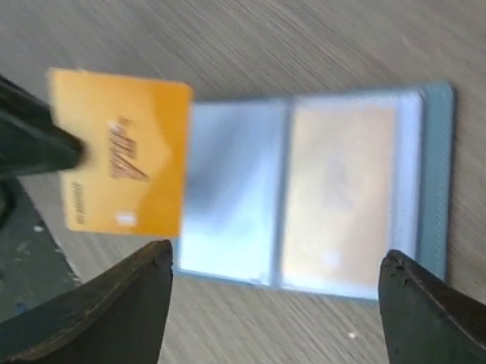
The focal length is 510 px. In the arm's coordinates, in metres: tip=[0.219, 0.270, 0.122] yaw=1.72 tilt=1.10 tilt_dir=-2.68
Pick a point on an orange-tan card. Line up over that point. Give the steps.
Orange-tan card: pixel (125, 189)
Going straight down, the gripper lands at: (394, 261)
Offset right in the image ≈ -0.096 m
Offset up in the image ≈ 0.031 m
Image right, in the arm's axes = (cos(yaw), sin(yaw)) = (cos(1.72), sin(1.72)) = (-0.149, 0.989)
Image up, in the arm's axes = (-sin(yaw), cos(yaw)) = (-0.989, -0.149)
Move = offset right · image right + offset up · image up = -0.096 · (-0.149, 0.989) + 0.031 · (-0.989, -0.149) = (-0.016, -0.100) m
Goal = tip + move = (0.219, 0.270) + (-0.016, -0.100) = (0.203, 0.170) m
Distance to move = √((-0.016)² + (-0.100)²) = 0.101 m
Lined up before moving (within 0.02 m)? 0.101 ≥ 0.02, so no
